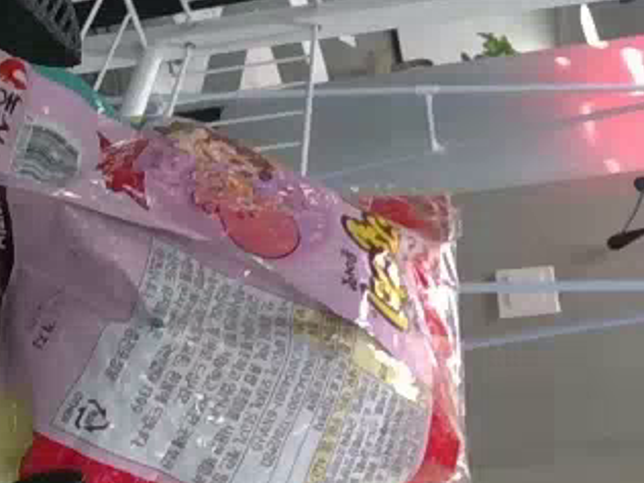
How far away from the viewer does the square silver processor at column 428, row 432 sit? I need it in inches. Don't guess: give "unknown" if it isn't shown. unknown
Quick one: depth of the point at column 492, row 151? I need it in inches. around 74.5in
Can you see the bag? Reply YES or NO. YES
